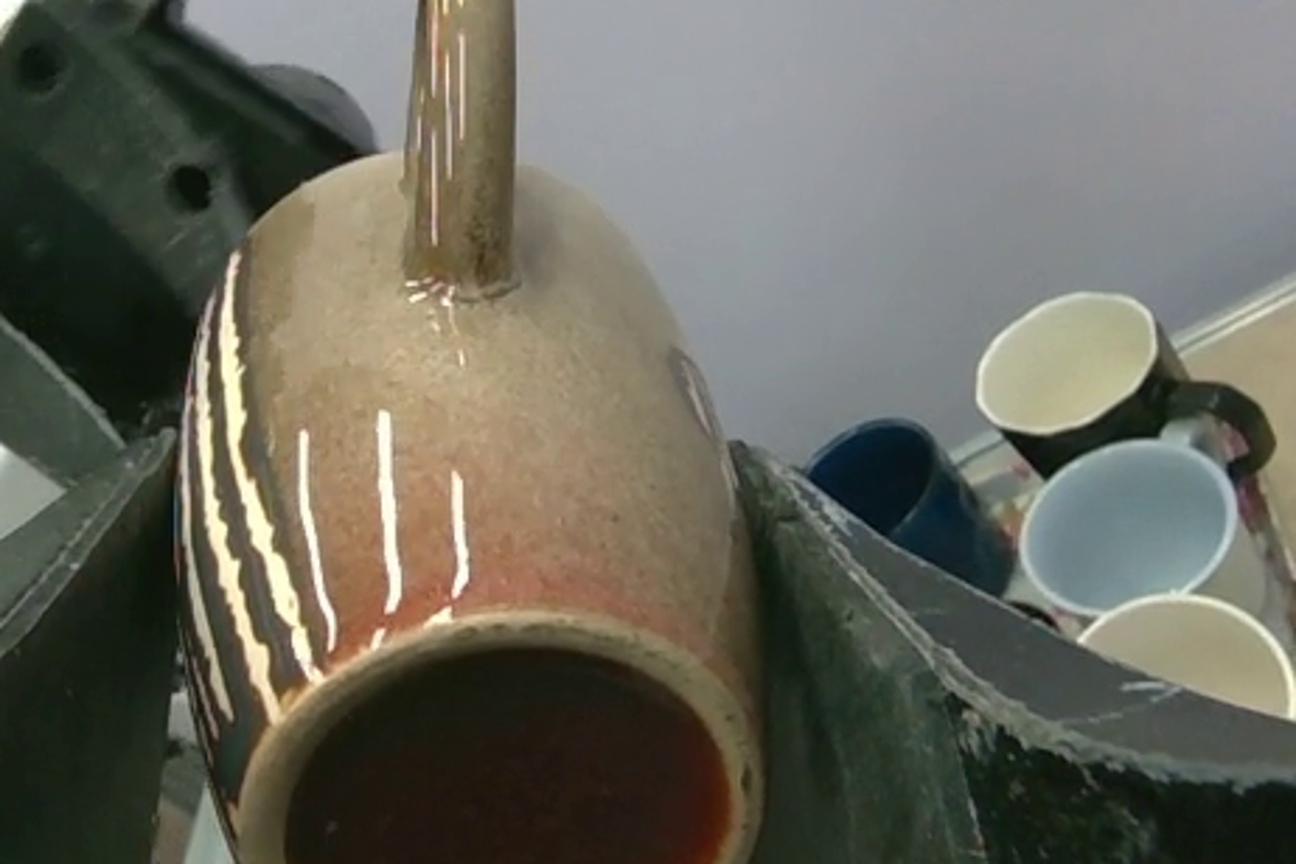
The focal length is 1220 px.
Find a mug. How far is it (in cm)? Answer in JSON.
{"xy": [467, 441], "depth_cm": 10.6}
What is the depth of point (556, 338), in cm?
11.8
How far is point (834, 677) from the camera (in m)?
0.095
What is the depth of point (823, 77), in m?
0.648
